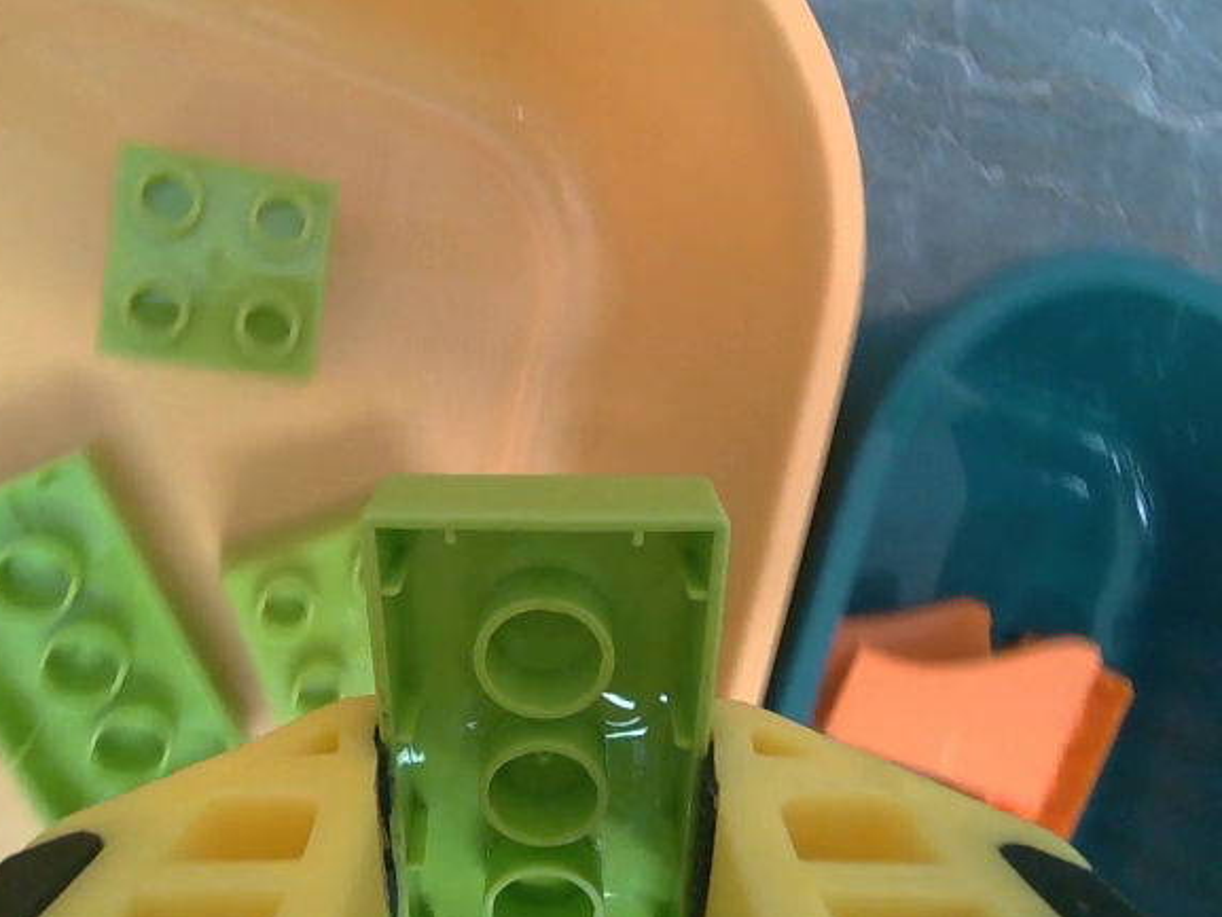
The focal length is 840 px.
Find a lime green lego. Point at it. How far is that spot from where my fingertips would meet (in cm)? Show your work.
Where the fingertips would meet: pixel (544, 748), depth ~ 9.4 cm
Lime green lego: pixel (547, 608), depth ~ 7.3 cm
Ahead = object depth - fingertip depth = 7.3 - 9.4 = -2.1 cm
Right of the fingertips ~ 0.0 cm
Down from the fingertips ~ -2.0 cm
Straight-line distance = sqrt(ahead**2 + right**2 + down**2) = sqrt((-2.1)**2 + 0.0**2 + (-2.0)**2) = 2.9 cm
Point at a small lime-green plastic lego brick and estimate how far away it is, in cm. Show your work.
Position in the image: (217, 270)
Edge pixels: (111, 249), (325, 275)
Size in the image = sqrt((325 - 111)**2 + (275 - 249)**2) = 216 px
True size ~ 3.1 cm
Distance from the camera = focal length * true size / size in the image = 840 * 3.1 / 216 = 12.1 cm
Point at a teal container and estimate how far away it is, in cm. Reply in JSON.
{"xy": [1026, 464], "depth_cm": 20.9}
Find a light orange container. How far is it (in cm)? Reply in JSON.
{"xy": [583, 136], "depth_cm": 14.5}
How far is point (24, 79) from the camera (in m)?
0.131
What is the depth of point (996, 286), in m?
0.122
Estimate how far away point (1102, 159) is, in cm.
20.9
